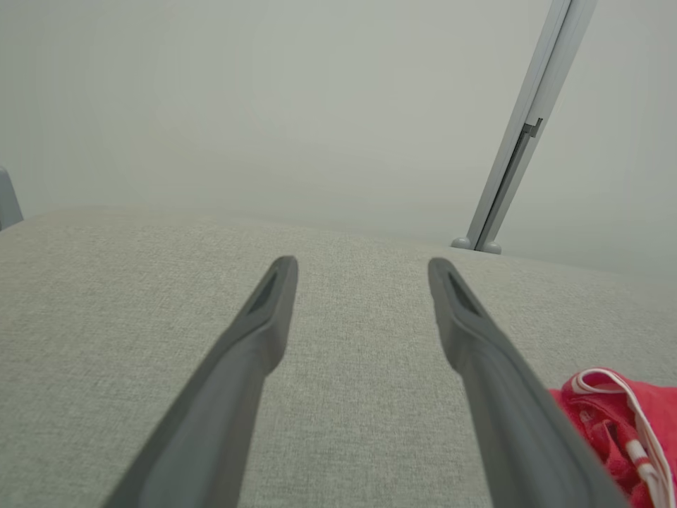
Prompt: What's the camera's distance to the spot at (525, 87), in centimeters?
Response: Approximately 55.8 centimeters.

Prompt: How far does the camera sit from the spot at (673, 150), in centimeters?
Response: Approximately 57.7 centimeters.

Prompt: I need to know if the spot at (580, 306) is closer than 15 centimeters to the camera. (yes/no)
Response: No.

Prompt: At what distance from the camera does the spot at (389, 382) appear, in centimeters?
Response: Approximately 23.2 centimeters.

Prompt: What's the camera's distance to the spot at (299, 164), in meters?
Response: Approximately 0.677 meters.

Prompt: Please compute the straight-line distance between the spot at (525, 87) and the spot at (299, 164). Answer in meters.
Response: Approximately 0.434 meters.

